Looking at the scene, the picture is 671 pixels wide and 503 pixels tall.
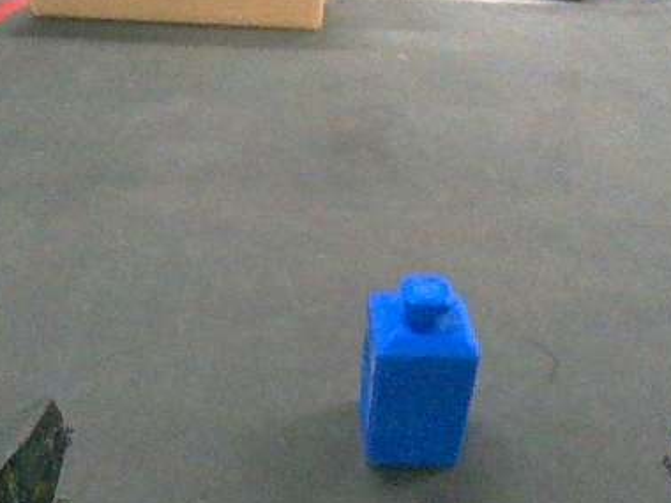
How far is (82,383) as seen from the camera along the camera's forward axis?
37.7 centimetres

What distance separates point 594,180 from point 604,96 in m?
0.294

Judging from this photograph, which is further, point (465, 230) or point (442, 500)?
point (465, 230)

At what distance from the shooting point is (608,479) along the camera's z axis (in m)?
0.338

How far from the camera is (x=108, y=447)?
1.111 feet

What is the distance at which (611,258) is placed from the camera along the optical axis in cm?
52.7

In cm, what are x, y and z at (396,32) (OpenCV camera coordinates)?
(9.5, -34.7, 114.9)

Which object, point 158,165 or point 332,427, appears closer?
point 332,427

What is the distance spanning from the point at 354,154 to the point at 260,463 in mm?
402

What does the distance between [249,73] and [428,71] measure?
0.236m

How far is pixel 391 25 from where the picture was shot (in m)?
1.187

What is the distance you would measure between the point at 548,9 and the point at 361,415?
1.228 metres

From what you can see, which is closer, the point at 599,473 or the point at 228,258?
the point at 599,473

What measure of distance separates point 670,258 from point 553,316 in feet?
0.452

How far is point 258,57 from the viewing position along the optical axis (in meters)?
0.974

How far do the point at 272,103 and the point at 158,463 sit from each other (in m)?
0.540

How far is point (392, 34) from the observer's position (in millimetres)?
1135

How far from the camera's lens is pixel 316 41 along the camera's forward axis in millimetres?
1061

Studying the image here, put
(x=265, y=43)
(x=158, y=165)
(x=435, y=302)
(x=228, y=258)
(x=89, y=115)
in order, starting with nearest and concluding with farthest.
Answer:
(x=435, y=302) < (x=228, y=258) < (x=158, y=165) < (x=89, y=115) < (x=265, y=43)

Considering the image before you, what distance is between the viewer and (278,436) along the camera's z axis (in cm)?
35.0

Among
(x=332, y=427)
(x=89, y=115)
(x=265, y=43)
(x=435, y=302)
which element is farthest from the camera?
(x=265, y=43)

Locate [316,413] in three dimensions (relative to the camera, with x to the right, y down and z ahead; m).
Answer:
(-0.010, 0.084, 0.365)

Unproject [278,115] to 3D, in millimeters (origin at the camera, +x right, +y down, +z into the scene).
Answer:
(-62, -145, 766)
